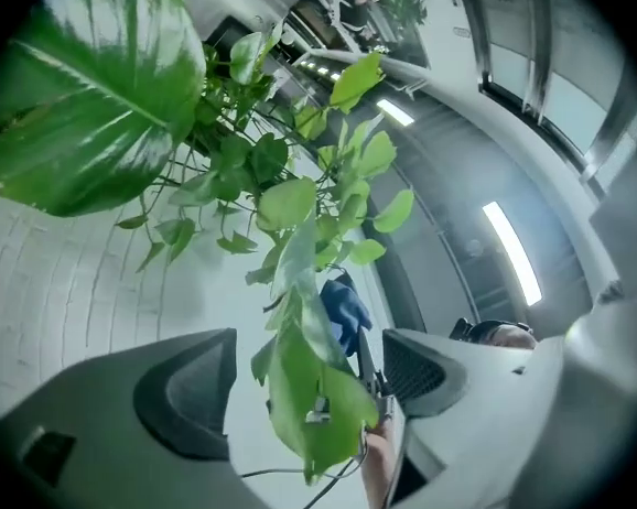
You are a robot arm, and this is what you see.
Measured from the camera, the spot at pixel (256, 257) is 73 centimeters away.
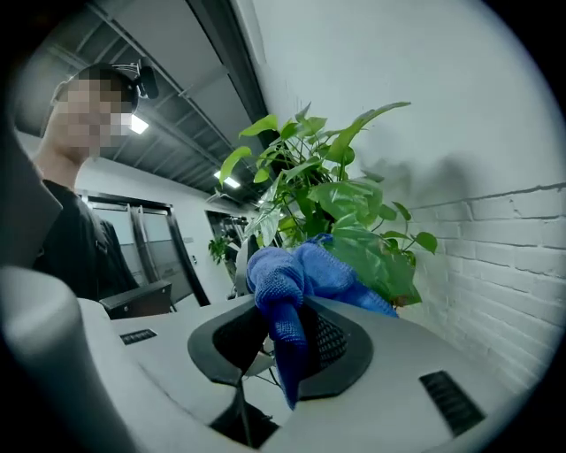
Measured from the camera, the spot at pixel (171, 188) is 267 centimeters away.
